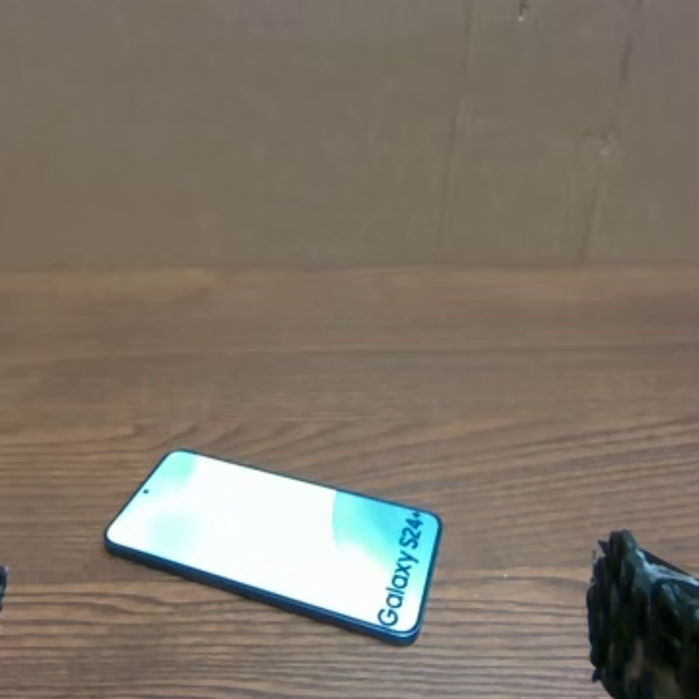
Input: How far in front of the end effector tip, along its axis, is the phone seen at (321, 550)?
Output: Looks like 15.9 cm.
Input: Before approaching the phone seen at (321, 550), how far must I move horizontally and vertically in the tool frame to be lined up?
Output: It's 0.9 cm right and 14.7 cm down.
